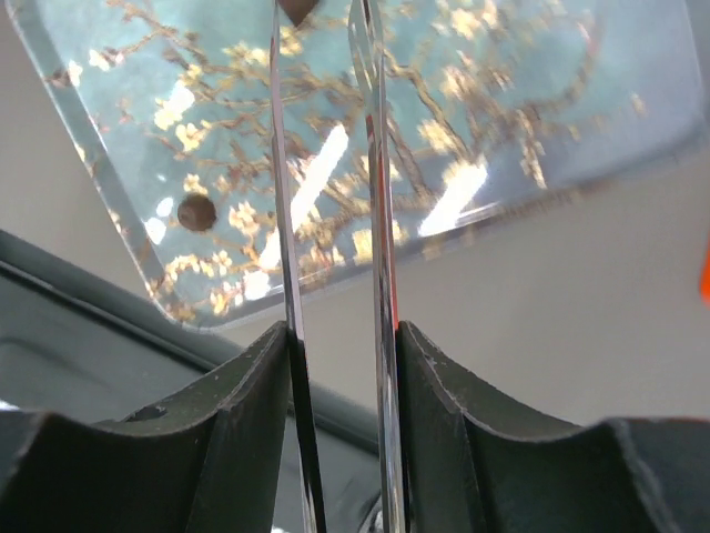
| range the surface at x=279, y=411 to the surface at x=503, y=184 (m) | 0.269 |
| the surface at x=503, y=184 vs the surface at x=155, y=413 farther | surface at x=503, y=184 |
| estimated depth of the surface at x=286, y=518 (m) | 0.407 |
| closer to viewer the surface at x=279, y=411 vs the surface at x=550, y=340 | surface at x=279, y=411 |
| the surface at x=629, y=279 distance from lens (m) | 0.338 |
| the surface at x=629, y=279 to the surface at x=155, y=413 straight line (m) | 0.364 |
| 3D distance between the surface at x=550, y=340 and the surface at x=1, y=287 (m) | 0.472 |
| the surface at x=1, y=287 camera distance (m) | 0.376 |
